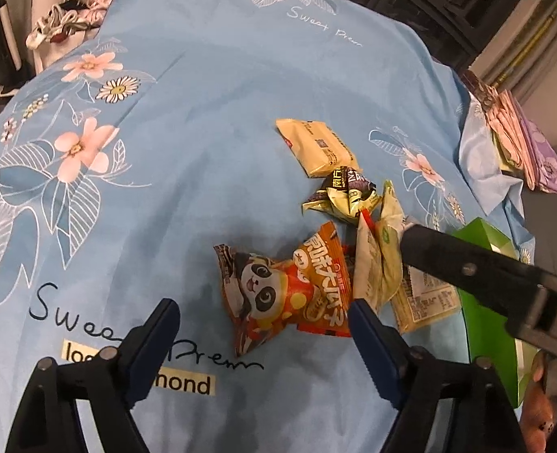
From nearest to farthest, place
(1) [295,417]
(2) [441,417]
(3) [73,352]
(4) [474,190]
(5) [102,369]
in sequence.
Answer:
(5) [102,369], (3) [73,352], (1) [295,417], (2) [441,417], (4) [474,190]

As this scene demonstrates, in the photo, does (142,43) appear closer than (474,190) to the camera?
Yes

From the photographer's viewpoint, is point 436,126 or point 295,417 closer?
point 295,417

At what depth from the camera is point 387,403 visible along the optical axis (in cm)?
16.5

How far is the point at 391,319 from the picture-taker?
214mm

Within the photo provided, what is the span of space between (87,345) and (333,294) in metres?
0.169

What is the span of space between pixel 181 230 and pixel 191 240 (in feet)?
0.038

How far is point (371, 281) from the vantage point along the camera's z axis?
0.179 metres

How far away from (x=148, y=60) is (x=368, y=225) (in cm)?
39.5

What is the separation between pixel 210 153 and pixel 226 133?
0.133 feet

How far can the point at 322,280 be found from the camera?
158mm

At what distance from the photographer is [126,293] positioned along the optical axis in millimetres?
143

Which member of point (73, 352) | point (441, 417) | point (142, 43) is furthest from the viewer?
point (142, 43)

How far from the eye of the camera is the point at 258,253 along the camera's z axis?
7.89 inches

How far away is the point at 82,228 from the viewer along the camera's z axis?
0.149 m

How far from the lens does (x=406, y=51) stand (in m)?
0.444

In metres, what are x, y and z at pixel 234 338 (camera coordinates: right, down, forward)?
(-0.030, 0.077, 0.158)

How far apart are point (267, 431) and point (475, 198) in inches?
28.41

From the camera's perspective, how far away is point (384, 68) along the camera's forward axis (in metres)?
0.460

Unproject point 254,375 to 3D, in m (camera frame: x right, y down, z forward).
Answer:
(-0.015, 0.102, 0.148)

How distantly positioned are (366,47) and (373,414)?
639 mm

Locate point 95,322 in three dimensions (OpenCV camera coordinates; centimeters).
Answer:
(-12.1, 6.3, 12.3)

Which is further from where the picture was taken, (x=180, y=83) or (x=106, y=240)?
(x=180, y=83)
